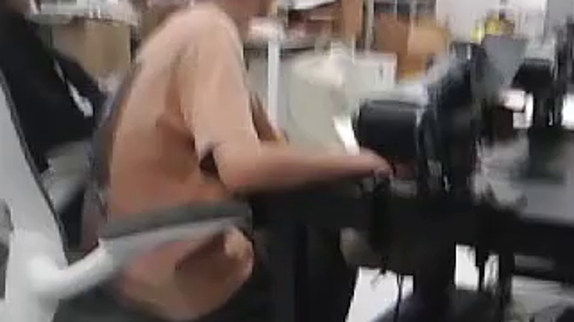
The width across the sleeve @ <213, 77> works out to 0.12 metres.
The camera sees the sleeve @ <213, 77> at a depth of 1.48 metres.
